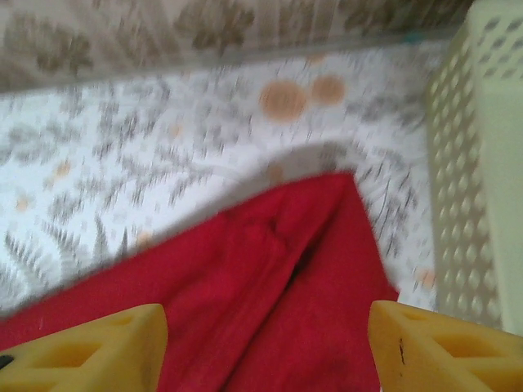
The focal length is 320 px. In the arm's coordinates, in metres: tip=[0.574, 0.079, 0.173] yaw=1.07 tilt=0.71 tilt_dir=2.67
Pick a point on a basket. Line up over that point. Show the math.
Basket: pixel (475, 91)
Where the gripper would land: (270, 300)
Offset right in the picture ≈ 0.126 m
Offset up in the picture ≈ 0.120 m
Picture right, in the arm's axes = (cos(yaw), sin(yaw)) = (cos(1.07), sin(1.07)) = (0.480, 0.877)
Picture up, in the arm's axes = (-sin(yaw), cos(yaw)) = (-0.877, 0.480)
Move = offset right · picture right + offset up · picture up = 0.126 · (0.480, 0.877) + 0.120 · (-0.877, 0.480) = (-0.045, 0.168) m
Goal = tip + move = (0.574, 0.079) + (-0.045, 0.168) = (0.529, 0.247) m
Length of the move = √((-0.045)² + 0.168²) = 0.174 m
Lined up before moving (within 0.02 m)? 0.174 ≥ 0.02, so no
